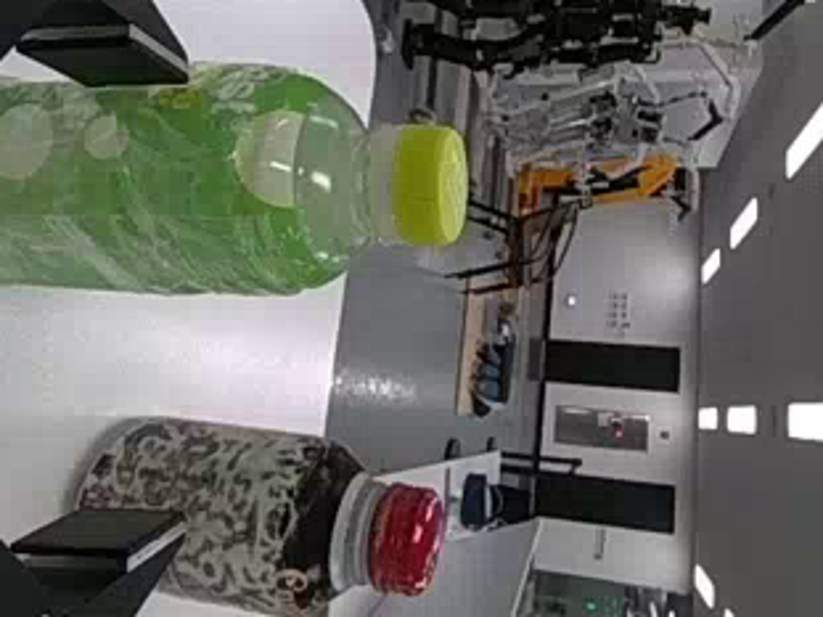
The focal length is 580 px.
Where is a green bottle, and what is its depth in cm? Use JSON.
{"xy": [215, 186], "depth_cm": 12.8}
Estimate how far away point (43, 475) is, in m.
0.202
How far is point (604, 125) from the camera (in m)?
3.583
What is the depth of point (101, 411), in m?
0.225
